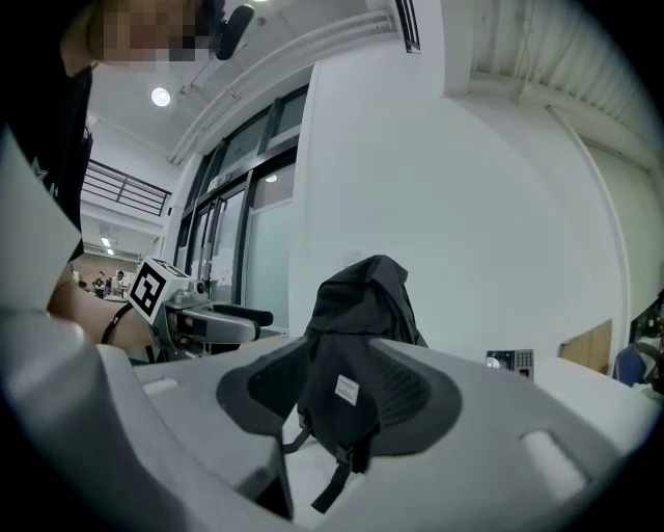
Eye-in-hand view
Locate a backpack with one point. (Use 'unknown' if it's out of view.) (362,302)
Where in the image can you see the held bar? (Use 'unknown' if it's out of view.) unknown
